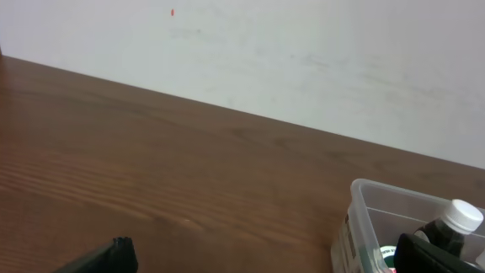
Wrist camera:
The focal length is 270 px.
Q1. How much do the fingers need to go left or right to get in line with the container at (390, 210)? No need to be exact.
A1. 15 centimetres right

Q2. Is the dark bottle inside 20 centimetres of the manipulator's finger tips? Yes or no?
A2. no

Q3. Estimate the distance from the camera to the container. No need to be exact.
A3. 30 centimetres

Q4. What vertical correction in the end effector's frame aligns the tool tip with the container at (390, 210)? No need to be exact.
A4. 12 centimetres down

